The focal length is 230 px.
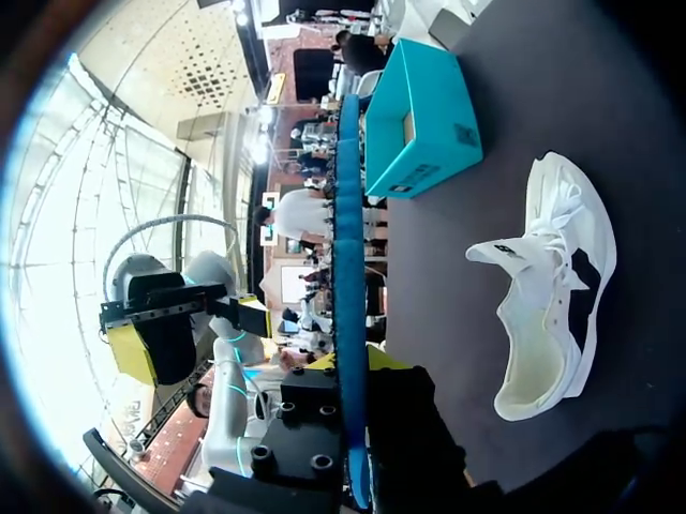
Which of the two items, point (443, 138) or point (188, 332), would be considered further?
point (443, 138)

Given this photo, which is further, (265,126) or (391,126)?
(265,126)

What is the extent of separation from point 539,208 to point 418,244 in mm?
465

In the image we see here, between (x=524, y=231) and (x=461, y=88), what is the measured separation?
0.313m

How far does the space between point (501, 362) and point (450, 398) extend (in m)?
0.198

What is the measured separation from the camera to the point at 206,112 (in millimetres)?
4156

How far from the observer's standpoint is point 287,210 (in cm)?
218.6

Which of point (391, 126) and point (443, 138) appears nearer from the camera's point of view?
point (443, 138)

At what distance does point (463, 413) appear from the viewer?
0.364 meters

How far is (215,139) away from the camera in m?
4.622

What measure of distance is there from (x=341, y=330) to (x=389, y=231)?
0.850 meters

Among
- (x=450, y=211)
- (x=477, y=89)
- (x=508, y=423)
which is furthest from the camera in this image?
(x=450, y=211)

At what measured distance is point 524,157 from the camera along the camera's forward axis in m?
0.238

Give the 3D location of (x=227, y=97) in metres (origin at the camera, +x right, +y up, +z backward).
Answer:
(-3.580, 4.537, -4.136)

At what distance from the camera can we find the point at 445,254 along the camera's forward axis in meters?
0.489

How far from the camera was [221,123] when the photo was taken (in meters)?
4.470

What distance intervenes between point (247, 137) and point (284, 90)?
1.735 m

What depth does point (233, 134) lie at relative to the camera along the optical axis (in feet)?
15.452

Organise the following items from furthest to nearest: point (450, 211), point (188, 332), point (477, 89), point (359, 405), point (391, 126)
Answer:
point (391, 126), point (450, 211), point (477, 89), point (188, 332), point (359, 405)

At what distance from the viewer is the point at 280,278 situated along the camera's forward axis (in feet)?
21.016

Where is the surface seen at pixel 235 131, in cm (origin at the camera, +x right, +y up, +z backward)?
(-334.7, 359.8, -468.3)

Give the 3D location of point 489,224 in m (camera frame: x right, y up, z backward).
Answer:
(0.225, 0.068, -0.339)

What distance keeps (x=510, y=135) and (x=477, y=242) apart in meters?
0.205
